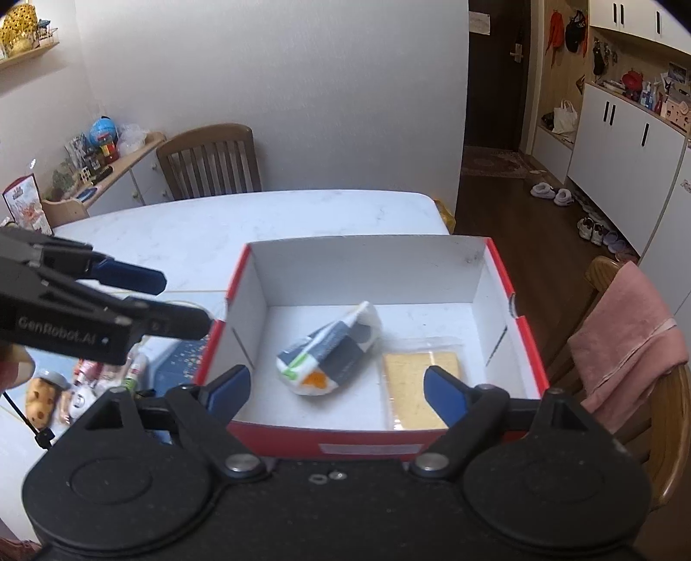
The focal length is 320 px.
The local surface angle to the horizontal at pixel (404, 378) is 1 deg.
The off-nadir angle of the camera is 46 deg.
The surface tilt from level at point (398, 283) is 88 deg.
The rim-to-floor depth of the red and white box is 10.3 cm.
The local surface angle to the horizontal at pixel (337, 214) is 0 deg.
